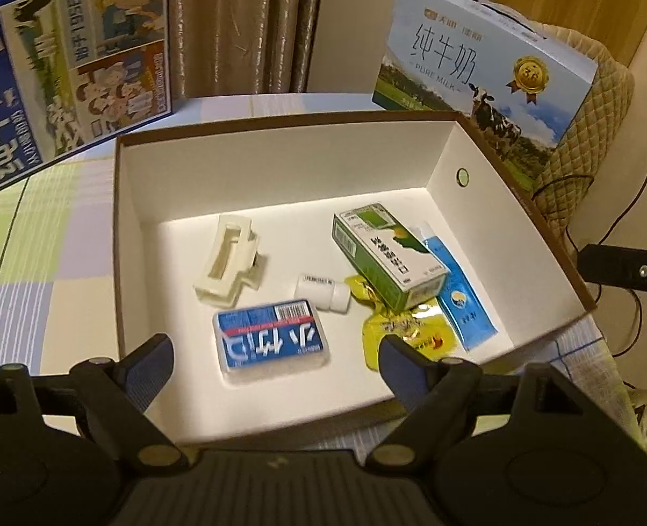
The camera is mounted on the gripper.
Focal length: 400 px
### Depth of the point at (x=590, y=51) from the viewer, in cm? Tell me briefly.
The range from the camera to the point at (x=590, y=51) is 54.8 cm.

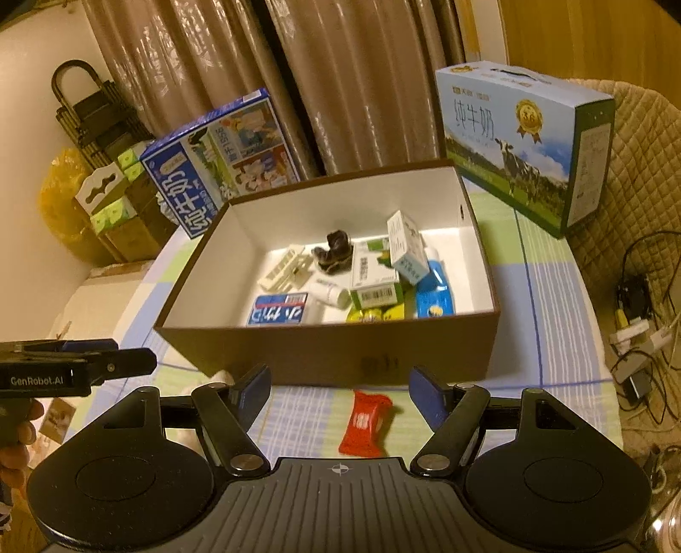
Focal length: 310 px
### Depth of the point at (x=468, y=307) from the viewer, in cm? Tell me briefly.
The range from the camera to the point at (x=468, y=307) is 35.5 cm.

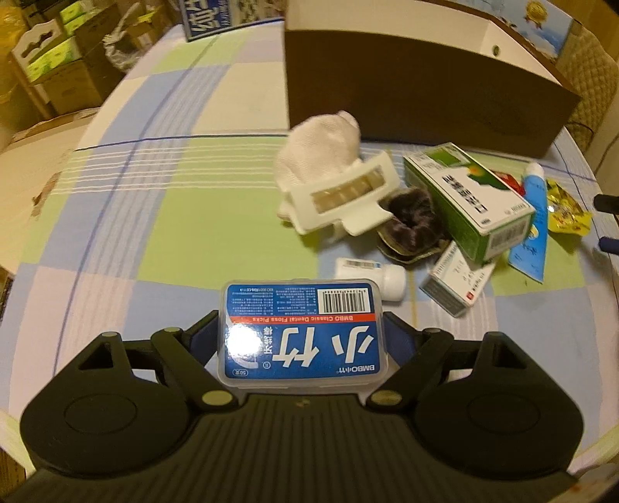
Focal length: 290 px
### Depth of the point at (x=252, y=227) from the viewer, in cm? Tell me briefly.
The range from the camera to the point at (x=252, y=227) is 23.4 cm.

